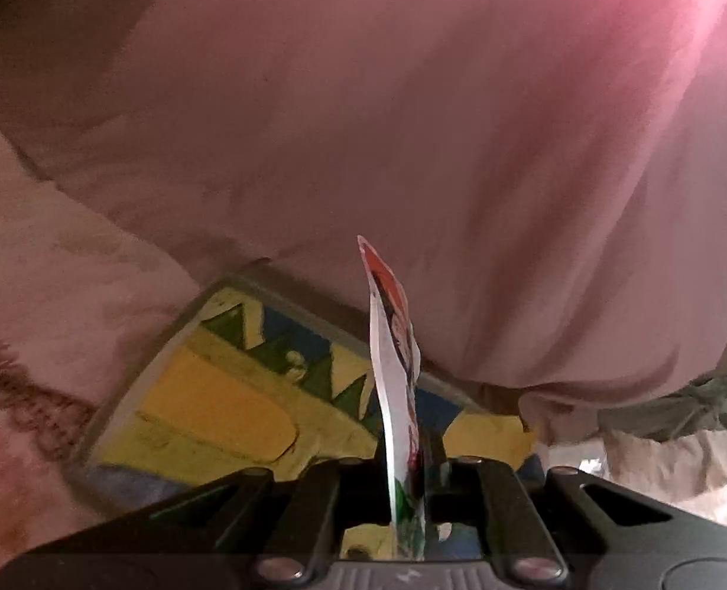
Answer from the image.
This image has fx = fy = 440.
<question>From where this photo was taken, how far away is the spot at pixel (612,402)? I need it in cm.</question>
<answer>Somewhere near 49.0 cm.</answer>
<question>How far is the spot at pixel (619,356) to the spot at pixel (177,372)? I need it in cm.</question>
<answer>Estimated: 47.2 cm.</answer>
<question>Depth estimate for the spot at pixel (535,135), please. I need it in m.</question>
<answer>That's 0.429 m.</answer>
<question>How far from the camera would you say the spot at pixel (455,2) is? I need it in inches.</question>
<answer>Around 16.6 in.</answer>
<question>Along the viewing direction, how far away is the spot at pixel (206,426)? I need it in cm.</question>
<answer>About 29.1 cm.</answer>
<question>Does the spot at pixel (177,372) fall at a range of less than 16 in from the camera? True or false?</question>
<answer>True.</answer>
